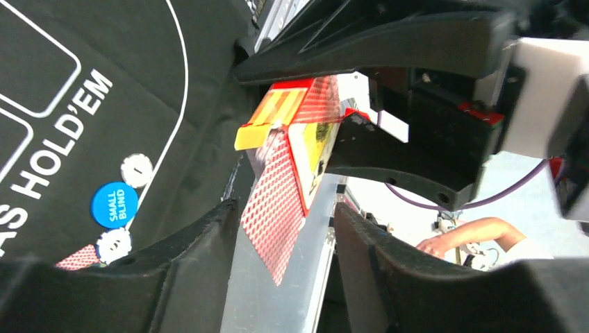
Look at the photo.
### What's the depth to the deck box located at [309, 132]?
About 15.2 centimeters

### For the blue button located at [113, 204] and the spot at [544, 212], which is farther from the camera?
The spot at [544, 212]

### Check which of the spot at [126, 58] and the spot at [253, 132] is farther from the camera.
The spot at [126, 58]

### Tell me how far into the scene the spot at [29, 242] sits, measured from the camera.
About 26.4 centimeters

